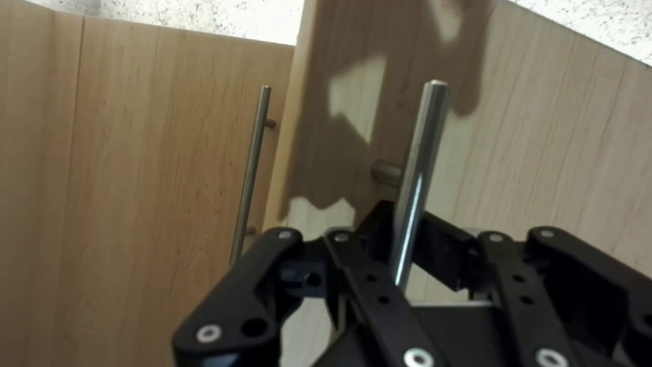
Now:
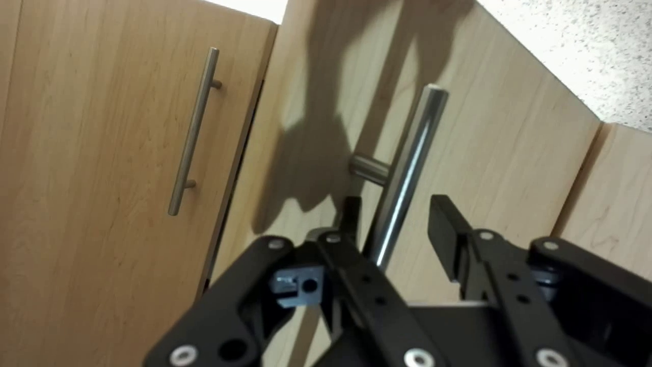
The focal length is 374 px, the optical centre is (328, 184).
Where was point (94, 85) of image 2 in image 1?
[149, 138]
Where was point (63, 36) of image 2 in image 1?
[117, 93]
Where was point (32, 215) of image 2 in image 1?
[97, 273]
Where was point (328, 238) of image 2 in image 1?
on the gripper
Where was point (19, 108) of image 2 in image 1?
[81, 168]
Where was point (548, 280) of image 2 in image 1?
on the gripper
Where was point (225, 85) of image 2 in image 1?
[279, 123]
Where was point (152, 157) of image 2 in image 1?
[209, 205]
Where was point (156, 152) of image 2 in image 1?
[213, 200]
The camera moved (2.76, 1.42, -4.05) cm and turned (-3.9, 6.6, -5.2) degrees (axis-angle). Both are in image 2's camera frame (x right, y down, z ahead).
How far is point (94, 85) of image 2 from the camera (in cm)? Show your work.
Match in image 1: (149, 138)
Lens distortion: small
Corrected for the turn = (149, 138) rotated by (3.9, -6.6, 5.2) degrees = (97, 89)
Parallax in y = 89 − 85 = 4 px, too small to triangulate
Depth by eye ≈ 48.9 cm
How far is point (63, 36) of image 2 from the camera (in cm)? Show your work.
Match in image 1: (117, 93)
Lens distortion: small
Corrected for the turn = (117, 93) rotated by (3.9, -6.6, 5.2) degrees = (62, 35)
Parallax in x = 62 − 63 = -1 px, too small to triangulate
Depth by eye ≈ 48.7 cm
